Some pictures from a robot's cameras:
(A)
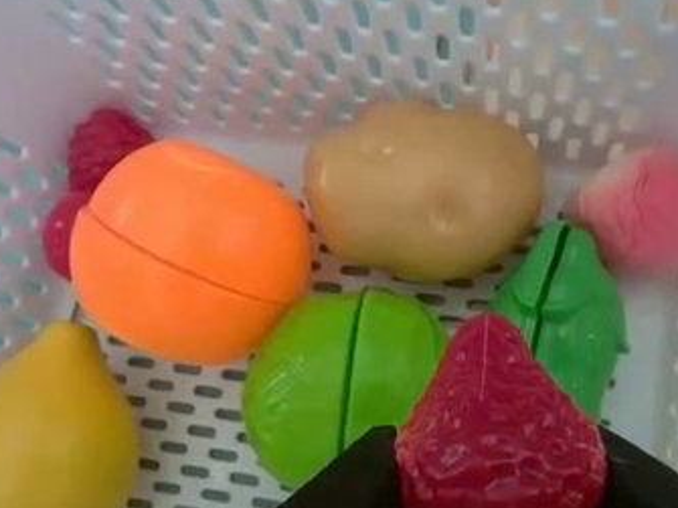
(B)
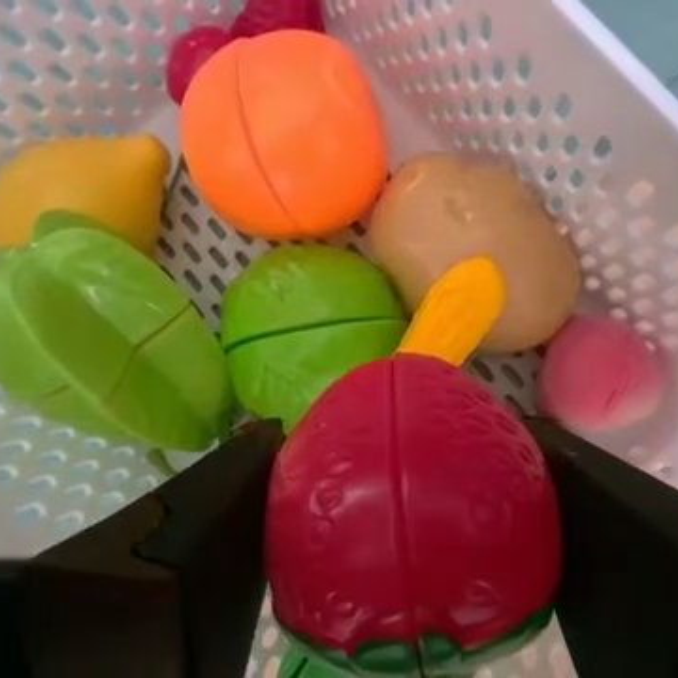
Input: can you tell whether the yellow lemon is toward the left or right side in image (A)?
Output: Left.
